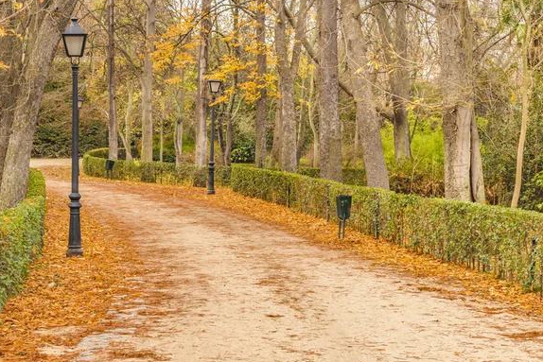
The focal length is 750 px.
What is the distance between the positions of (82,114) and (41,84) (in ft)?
122

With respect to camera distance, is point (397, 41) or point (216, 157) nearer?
point (397, 41)

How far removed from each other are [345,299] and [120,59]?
120ft

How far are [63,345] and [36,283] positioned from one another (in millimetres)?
3493

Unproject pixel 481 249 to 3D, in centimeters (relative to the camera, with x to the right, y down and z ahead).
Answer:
(352, 115, 1261)

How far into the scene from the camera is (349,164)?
139 ft

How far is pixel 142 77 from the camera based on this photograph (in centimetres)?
3758

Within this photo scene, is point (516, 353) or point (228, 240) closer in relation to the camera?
point (516, 353)

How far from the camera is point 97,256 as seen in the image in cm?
1446

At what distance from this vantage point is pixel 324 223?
19.4 m

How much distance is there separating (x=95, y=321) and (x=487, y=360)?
4591 mm

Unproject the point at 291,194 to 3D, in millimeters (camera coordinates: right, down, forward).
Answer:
(611, 398, 22642)

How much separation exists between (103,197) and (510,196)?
13866mm

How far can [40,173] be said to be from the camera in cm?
2396

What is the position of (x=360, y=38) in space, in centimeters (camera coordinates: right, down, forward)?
(240, -383, 2021)

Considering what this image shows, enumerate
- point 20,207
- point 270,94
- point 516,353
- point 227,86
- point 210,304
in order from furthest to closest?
point 227,86 → point 270,94 → point 20,207 → point 210,304 → point 516,353

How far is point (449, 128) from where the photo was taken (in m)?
16.6

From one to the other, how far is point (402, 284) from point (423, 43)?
82.3 ft

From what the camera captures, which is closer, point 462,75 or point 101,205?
point 462,75

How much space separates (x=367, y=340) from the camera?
8335 mm

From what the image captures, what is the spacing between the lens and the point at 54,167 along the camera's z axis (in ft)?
151

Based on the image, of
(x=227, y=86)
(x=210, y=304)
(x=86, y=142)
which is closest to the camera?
(x=210, y=304)

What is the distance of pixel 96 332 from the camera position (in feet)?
28.2
